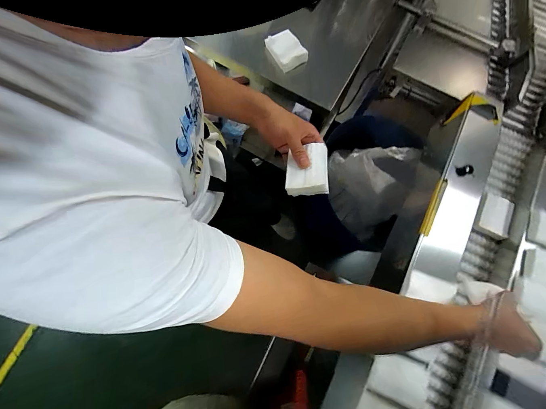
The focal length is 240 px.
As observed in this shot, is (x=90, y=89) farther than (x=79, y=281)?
Yes

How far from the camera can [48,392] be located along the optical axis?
4.599 ft

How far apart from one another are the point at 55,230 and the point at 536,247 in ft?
2.592

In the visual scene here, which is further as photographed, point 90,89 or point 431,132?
point 431,132

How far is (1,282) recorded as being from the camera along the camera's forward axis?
12.6 cm

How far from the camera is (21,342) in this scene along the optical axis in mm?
1223

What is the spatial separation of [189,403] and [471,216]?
3.994ft

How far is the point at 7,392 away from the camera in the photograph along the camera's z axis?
4.076 ft

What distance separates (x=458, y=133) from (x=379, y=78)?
2.039 feet

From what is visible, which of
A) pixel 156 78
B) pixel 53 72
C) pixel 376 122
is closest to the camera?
pixel 53 72

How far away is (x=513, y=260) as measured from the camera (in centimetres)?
54.2

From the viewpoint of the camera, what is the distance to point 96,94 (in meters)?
0.164

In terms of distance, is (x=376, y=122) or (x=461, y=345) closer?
(x=461, y=345)

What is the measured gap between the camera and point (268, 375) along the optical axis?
46.12 inches

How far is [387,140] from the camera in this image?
3.767ft

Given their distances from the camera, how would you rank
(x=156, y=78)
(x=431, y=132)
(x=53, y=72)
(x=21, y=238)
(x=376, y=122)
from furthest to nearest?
(x=376, y=122) > (x=431, y=132) > (x=156, y=78) > (x=53, y=72) > (x=21, y=238)

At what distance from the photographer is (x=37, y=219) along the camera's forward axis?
0.414ft

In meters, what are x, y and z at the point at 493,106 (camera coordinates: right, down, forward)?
(0.577, -0.256, 0.636)

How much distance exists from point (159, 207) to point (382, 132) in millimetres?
1204

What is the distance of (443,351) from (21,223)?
0.715m

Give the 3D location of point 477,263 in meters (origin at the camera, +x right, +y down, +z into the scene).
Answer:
(0.483, 0.140, 0.576)

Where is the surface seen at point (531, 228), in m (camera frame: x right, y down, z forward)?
(0.569, 0.054, 0.536)
